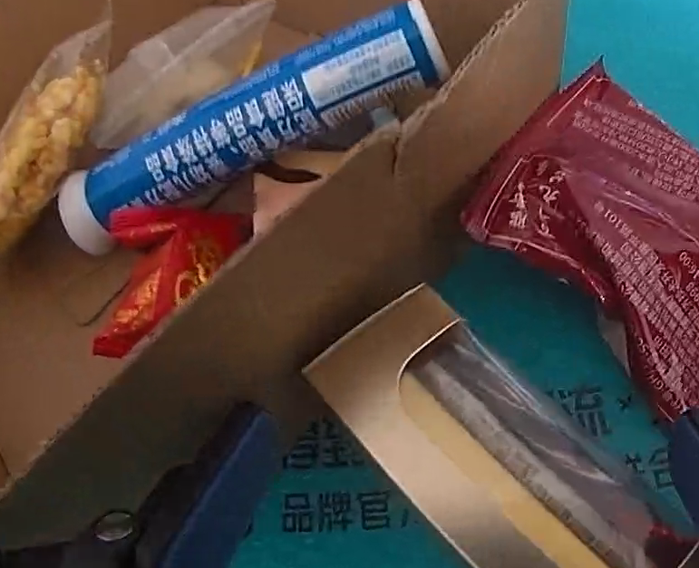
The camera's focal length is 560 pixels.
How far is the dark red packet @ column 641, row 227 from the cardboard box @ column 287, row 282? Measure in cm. I'd say 9.5cm.
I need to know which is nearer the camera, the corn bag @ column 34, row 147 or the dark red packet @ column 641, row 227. It looks like the dark red packet is nearer.
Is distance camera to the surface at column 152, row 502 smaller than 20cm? Yes.
